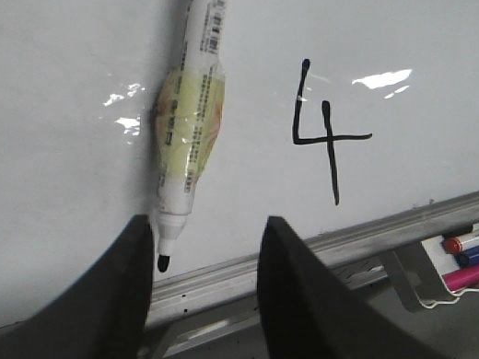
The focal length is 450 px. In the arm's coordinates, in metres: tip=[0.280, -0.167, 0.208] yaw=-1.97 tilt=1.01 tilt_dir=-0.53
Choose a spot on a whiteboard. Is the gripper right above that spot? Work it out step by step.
Whiteboard: at (49, 18)
Going straight down, the gripper lands at: (146, 339)
Error right in the picture ≈ -0.059 m
Error up in the picture ≈ 0.091 m
Picture right, in the arm's axes = (cos(yaw), sin(yaw)) = (cos(-1.97), sin(-1.97)) = (-0.389, -0.921)
Picture up, in the arm's axes = (-sin(yaw), cos(yaw)) = (0.921, -0.389)
Move = error right · picture right + error up · picture up = -0.059 · (-0.389, -0.921) + 0.091 · (0.921, -0.389) = (0.107, 0.019) m
New position = tip + move = (0.280, -0.167) + (0.107, 0.019) = (0.387, -0.148) m
Length of the move = √(0.107² + 0.019²) = 0.109 m
Lined up (within 0.02 m)? 0.109 ≥ 0.02, so no
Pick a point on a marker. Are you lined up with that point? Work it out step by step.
Marker: at (190, 100)
Going straight down, the gripper lands at: (146, 339)
Error right in the picture ≈ -0.002 m
Error up in the picture ≈ 0.069 m
Picture right, in the arm's axes = (cos(yaw), sin(yaw)) = (cos(-1.97), sin(-1.97)) = (-0.389, -0.921)
Picture up, in the arm's axes = (-sin(yaw), cos(yaw)) = (0.921, -0.389)
Move = error right · picture right + error up · picture up = -0.002 · (-0.389, -0.921) + 0.069 · (0.921, -0.389) = (0.064, -0.025) m
New position = tip + move = (0.280, -0.167) + (0.064, -0.025) = (0.344, -0.192) m
Length of the move = √(0.064² + (-0.025)²) = 0.069 m
Lined up (within 0.02 m)? 0.069 ≥ 0.02, so no
